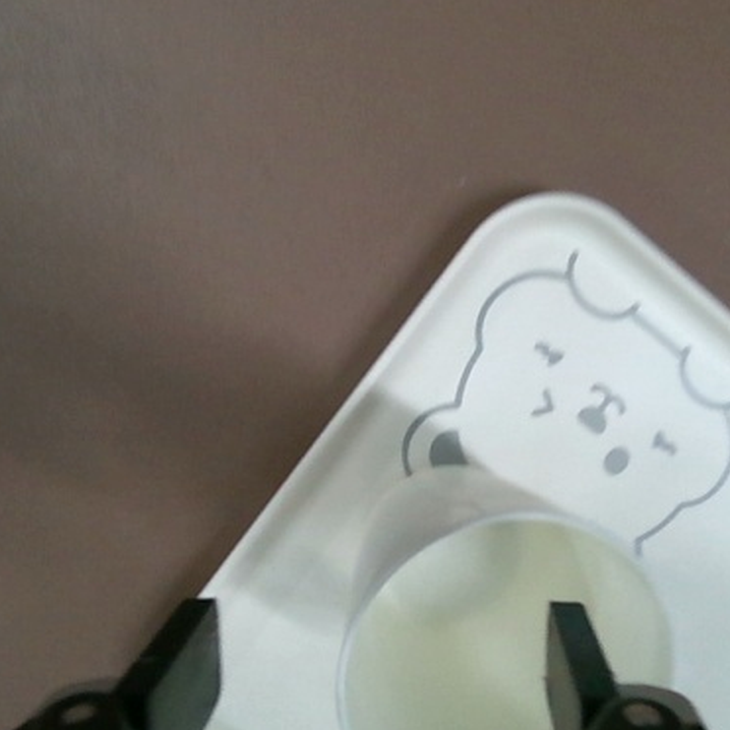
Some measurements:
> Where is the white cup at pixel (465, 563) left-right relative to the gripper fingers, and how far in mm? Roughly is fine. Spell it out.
right twenty-two millimetres
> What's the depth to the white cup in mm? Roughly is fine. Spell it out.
two hundred forty-three millimetres
